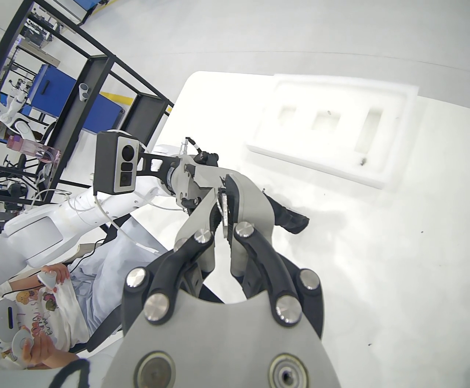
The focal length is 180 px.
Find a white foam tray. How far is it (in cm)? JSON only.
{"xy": [397, 96], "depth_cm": 31.1}
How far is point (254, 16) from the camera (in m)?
1.395
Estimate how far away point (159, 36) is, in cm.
207.9
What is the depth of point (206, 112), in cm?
59.3
